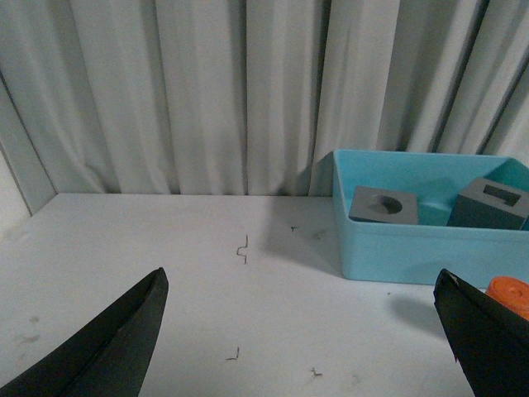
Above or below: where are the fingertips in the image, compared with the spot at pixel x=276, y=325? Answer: In the image, the fingertips are above the spot at pixel x=276, y=325.
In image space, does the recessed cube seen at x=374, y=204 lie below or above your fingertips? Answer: In the photo, the recessed cube seen at x=374, y=204 is above the fingertips.
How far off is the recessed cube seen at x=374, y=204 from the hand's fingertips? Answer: 0.416 metres away.
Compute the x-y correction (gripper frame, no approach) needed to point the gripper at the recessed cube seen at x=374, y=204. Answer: You'd move 0.154 metres right and 0.176 metres down.
